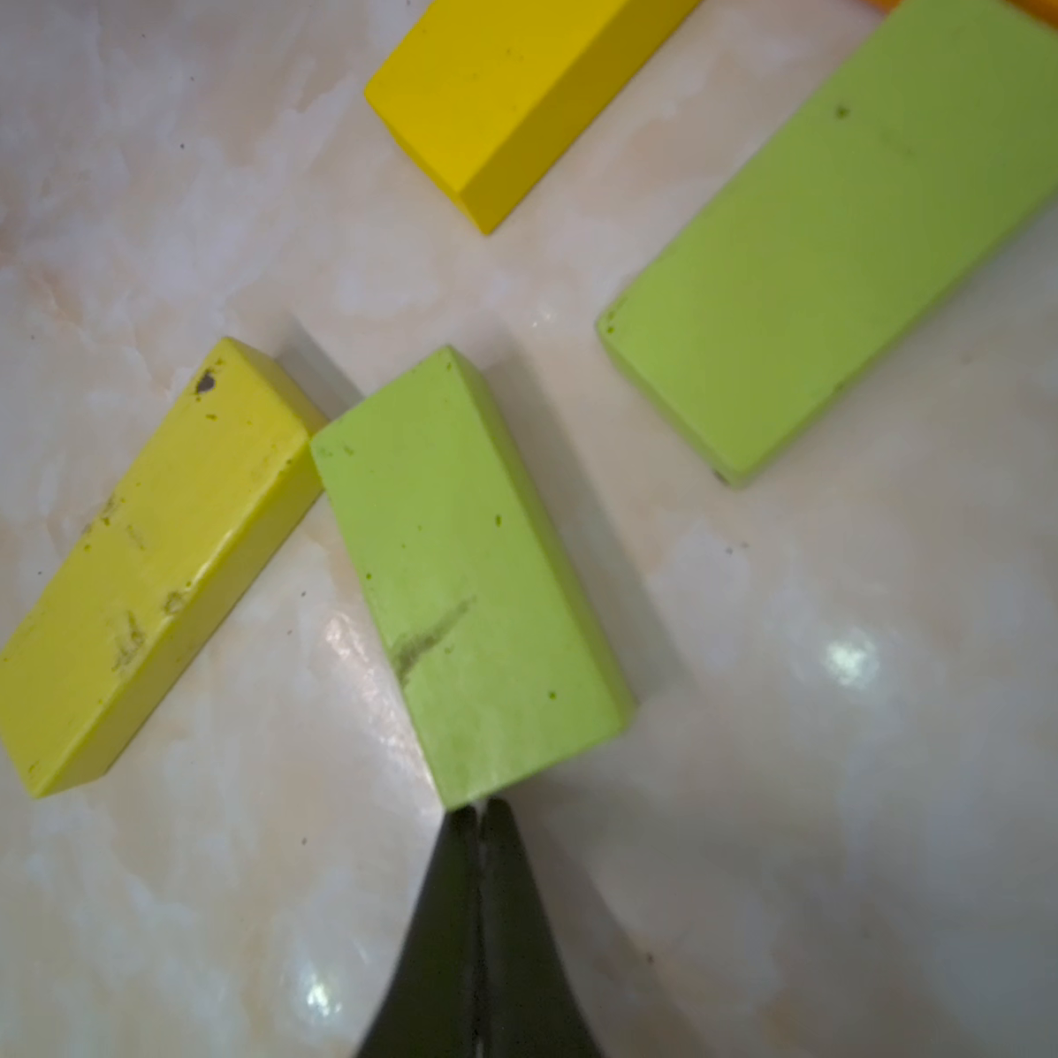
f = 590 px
### Need the farther of the short lime green block at (468, 574) and the long yellow-green block at (154, 565) from the camera.
Comparing how far the short lime green block at (468, 574) and the long yellow-green block at (154, 565) are from the camera, the farther is the long yellow-green block.

### How wide is the long yellow-green block at (154, 565), for grasping purposes?
A grasp on the long yellow-green block at (154, 565) requires a jaw opening of about 32mm.

### Let me know the length of the long yellow-green block at (154, 565).
The real-world length of the long yellow-green block at (154, 565) comes to approximately 91mm.

